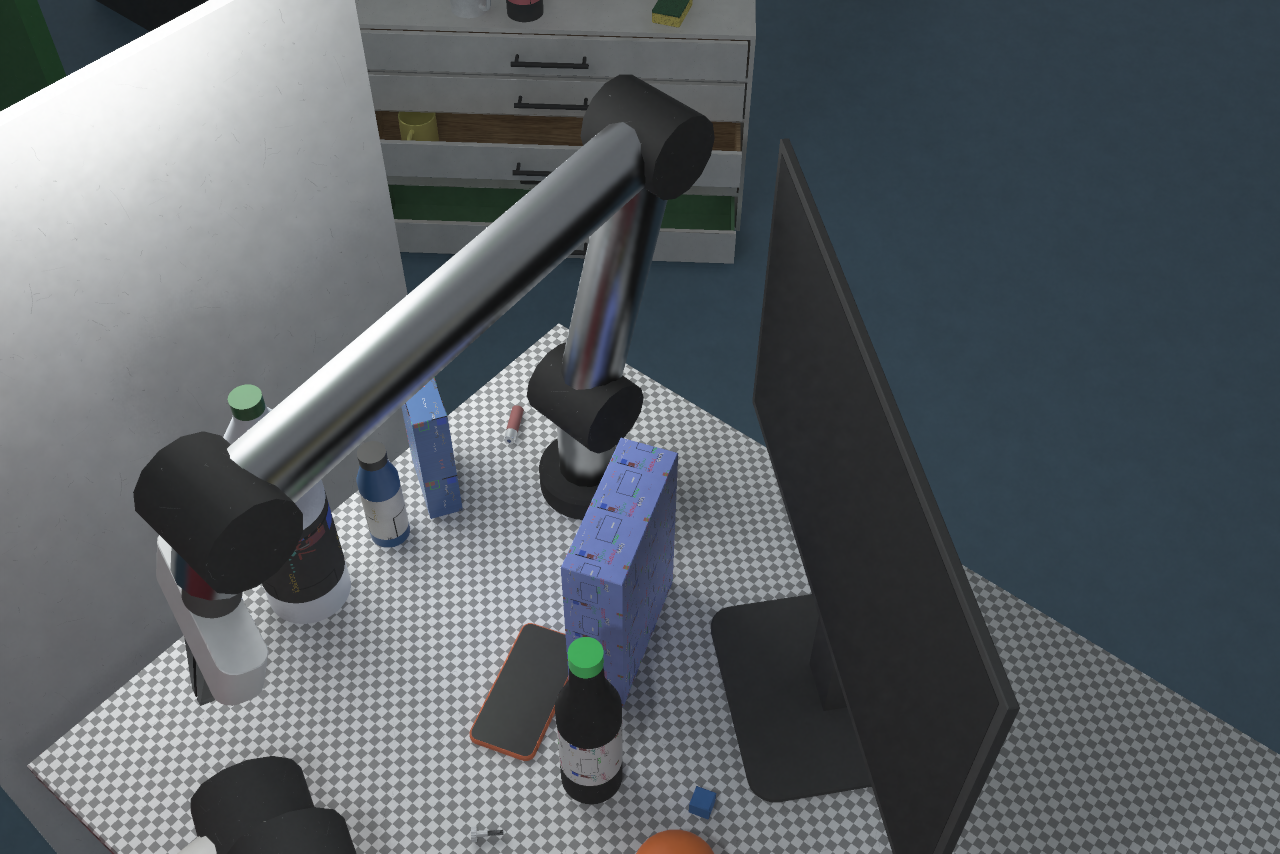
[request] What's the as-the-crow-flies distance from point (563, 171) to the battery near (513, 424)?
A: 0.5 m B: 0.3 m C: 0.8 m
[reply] A
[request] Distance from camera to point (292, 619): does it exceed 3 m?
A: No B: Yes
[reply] A
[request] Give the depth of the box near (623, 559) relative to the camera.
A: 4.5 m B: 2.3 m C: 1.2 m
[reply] C
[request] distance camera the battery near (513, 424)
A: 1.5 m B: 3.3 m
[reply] A
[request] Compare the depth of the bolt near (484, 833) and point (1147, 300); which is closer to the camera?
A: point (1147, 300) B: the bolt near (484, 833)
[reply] B
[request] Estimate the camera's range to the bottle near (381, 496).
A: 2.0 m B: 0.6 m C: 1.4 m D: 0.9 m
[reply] C
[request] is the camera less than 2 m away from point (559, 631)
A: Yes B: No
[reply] A
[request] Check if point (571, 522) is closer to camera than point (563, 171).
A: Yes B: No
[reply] B
